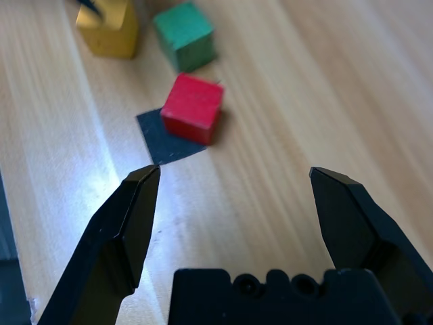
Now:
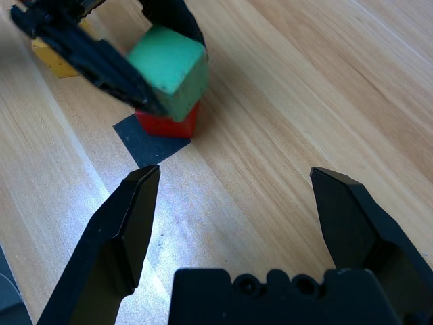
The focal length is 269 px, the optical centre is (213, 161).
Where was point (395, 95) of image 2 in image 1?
[410, 150]
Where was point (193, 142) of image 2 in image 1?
[207, 149]
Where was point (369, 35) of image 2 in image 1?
[400, 85]
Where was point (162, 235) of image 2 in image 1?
[159, 231]
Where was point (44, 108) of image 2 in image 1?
[74, 83]
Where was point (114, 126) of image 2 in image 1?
[137, 117]
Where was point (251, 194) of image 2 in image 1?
[251, 212]
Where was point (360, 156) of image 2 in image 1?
hidden
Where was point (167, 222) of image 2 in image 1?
[167, 220]
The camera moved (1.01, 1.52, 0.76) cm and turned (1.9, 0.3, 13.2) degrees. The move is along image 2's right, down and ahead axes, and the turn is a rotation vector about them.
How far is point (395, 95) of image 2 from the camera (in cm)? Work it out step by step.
Same point in image 1: (410, 150)
Lens distortion: small
With the camera's turn undone = (410, 150) rotated by (-1.9, -0.3, -13.2) degrees = (401, 115)
Disparity in y = 115 - 95 = 20 px
Pixels from centre = 115 - 161 = -46 px
Depth = (focal length · move down - pixels from centre · move ahead) / disparity = (269 · 1.52 - (-46) · 0.76) / 20 = (408.88 - (-34.96)) / 20 = 443.84 / 20 = 22.2 cm
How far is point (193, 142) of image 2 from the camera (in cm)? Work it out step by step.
Same point in image 1: (207, 149)
Lens distortion: small
With the camera's turn undone = (207, 149) rotated by (-1.9, -0.3, -13.2) degrees = (204, 160)
Disparity in y = 160 - 142 = 18 px
Pixels from centre = 160 - 161 = -1 px
Depth = (focal length · move down - pixels from centre · move ahead) / disparity = (269 · 1.52 - (-1) · 0.76) / 18 = (408.88 - (-0.76)) / 18 = 409.64 / 18 = 22.8 cm
